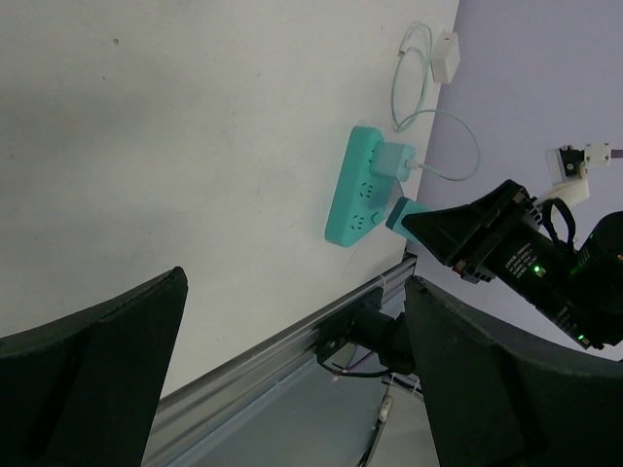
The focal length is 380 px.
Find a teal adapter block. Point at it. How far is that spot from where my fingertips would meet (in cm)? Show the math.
Where the fingertips would meet: at (294, 281), depth ≈ 14.9 cm
Teal adapter block: at (375, 162), depth ≈ 46.2 cm
Ahead = object depth − fingertip depth = 46.2 − 14.9 = 31.3 cm
Right of the fingertips ≈ 8.5 cm
Down from the fingertips ≈ -10.6 cm
Straight-line distance = √(ahead² + right² + down²) = √(31.3² + 8.5² + (-10.6)²) = 34.1 cm
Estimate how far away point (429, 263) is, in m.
0.85
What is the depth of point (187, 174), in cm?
29.1
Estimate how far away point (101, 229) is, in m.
0.25
